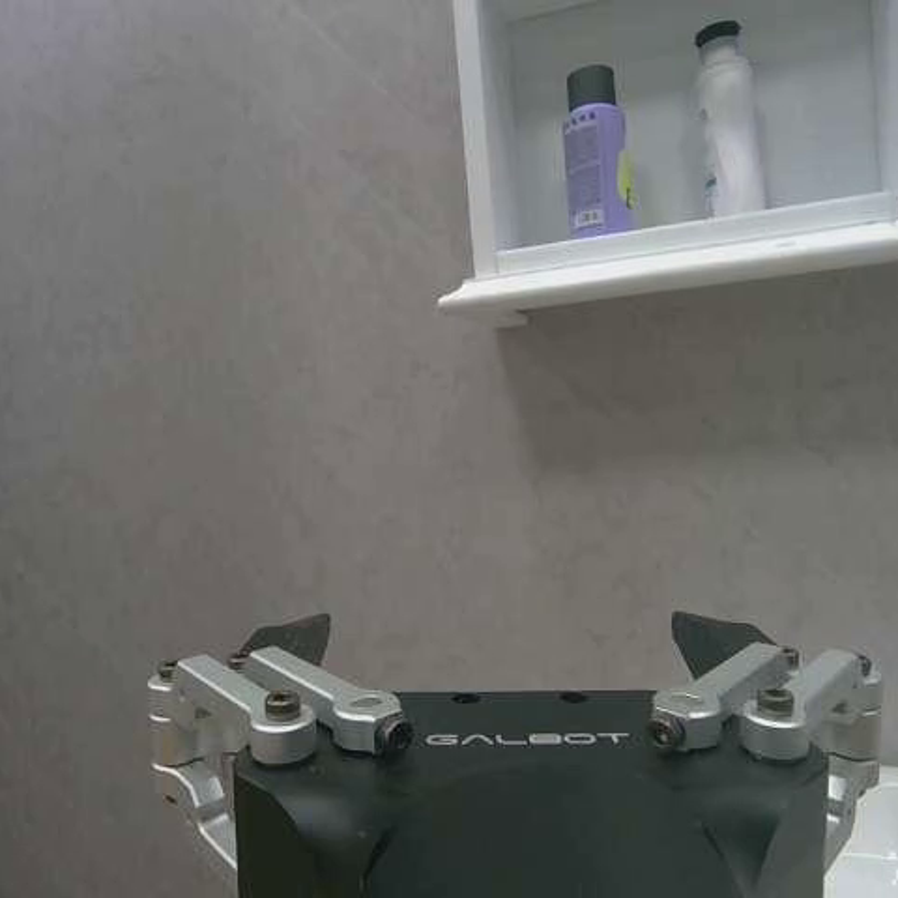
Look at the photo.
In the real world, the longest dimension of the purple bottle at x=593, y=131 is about 11.4 centimetres.
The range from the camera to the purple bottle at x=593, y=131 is 49.3 centimetres.
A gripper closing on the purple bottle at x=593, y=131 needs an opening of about 4.0 centimetres.
